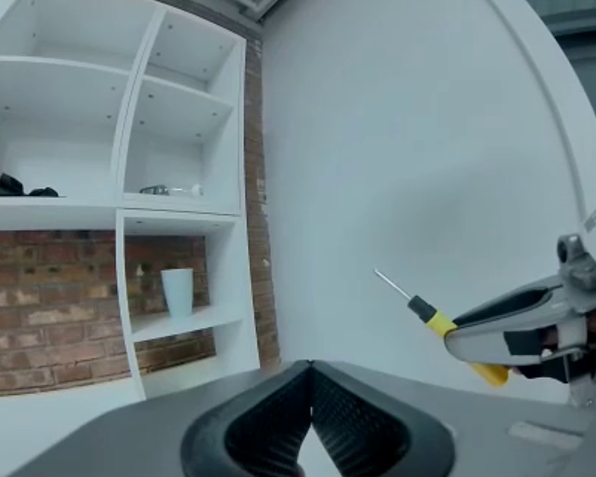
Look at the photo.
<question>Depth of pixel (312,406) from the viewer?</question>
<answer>9.3 centimeters</answer>
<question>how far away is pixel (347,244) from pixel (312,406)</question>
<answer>67.4 centimeters</answer>
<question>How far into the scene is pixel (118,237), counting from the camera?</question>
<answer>38.5 centimeters</answer>
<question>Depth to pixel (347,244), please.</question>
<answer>74.5 centimeters</answer>
